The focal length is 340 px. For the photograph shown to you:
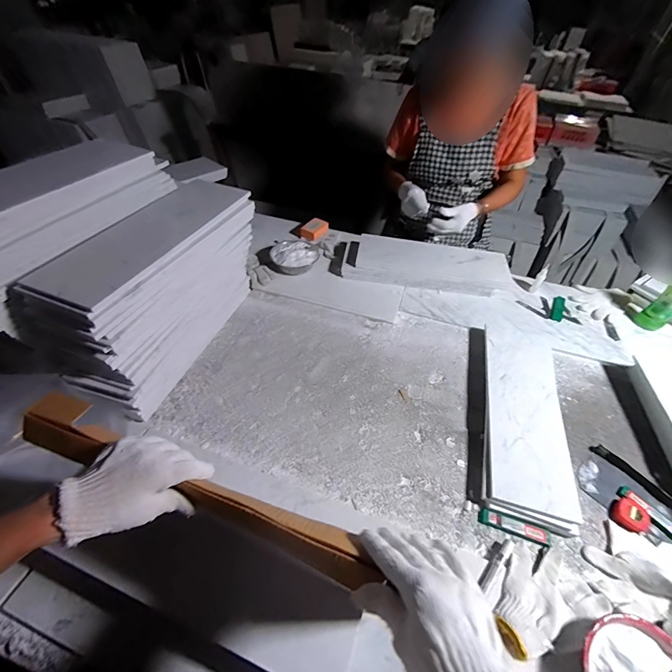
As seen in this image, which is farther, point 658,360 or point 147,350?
point 658,360

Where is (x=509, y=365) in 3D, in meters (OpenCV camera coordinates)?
(0.415, 0.070, 0.806)

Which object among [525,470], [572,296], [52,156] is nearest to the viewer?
[525,470]

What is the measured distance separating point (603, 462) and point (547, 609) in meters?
0.33

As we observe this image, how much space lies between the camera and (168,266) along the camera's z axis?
2.088 ft

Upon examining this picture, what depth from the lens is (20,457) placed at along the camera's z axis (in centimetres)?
64.0

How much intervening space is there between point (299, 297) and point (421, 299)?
0.37 meters

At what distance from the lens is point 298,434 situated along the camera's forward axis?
70.5 centimetres

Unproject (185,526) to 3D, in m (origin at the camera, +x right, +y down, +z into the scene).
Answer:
(-0.230, 0.290, 0.516)

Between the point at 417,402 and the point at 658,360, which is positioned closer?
the point at 417,402

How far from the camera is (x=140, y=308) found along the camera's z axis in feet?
2.01

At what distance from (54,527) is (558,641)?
2.174ft

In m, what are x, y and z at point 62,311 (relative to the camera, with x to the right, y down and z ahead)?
(-0.434, -0.040, 0.535)

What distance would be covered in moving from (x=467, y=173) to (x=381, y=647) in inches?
48.84

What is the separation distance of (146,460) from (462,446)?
58.9 centimetres

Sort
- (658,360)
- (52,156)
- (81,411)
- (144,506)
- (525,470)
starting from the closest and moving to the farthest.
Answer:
(144,506) → (81,411) → (525,470) → (52,156) → (658,360)

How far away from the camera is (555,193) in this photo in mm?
1972

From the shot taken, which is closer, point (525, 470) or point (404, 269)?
point (525, 470)

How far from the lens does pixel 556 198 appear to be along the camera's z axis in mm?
1972

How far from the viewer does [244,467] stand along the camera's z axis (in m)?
0.65

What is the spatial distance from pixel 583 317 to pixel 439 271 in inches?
17.20

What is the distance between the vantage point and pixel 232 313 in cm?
95.1

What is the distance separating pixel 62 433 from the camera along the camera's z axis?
1.350ft
